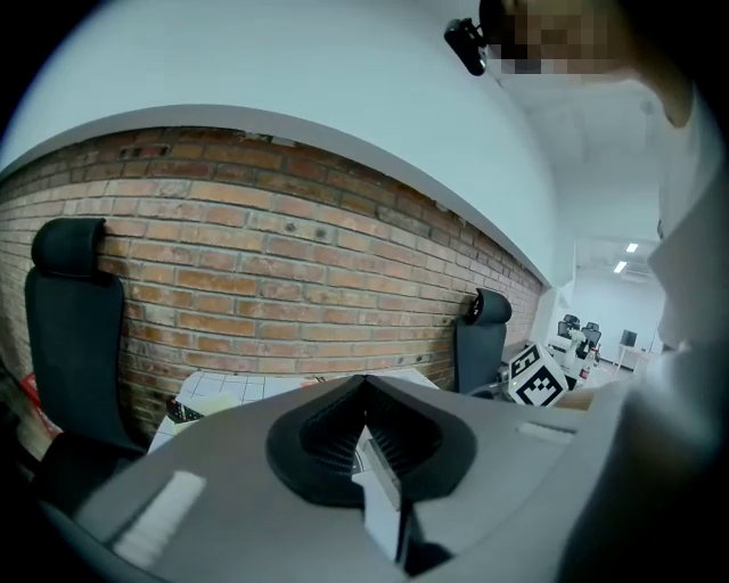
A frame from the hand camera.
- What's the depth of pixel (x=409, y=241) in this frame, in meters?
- 0.589 m.
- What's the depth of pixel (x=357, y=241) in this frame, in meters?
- 0.509 m.
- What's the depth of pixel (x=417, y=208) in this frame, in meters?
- 0.578 m.
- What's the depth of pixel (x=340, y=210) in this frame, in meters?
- 0.470 m.
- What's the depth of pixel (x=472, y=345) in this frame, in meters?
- 0.683 m.
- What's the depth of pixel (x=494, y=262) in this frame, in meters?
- 0.869 m.
